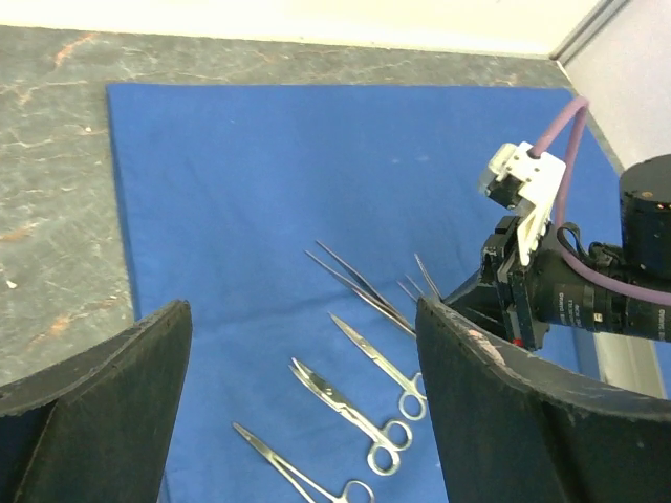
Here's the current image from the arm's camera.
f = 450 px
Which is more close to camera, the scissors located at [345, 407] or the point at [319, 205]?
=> The scissors located at [345, 407].
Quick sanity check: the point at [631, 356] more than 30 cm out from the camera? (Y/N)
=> Y.
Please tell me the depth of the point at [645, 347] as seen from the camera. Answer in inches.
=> 22.4 in.
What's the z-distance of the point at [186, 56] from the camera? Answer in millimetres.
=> 557 mm.
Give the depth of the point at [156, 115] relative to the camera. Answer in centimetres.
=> 49.7 cm.
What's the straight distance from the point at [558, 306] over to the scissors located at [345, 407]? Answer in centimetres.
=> 20.8 cm.
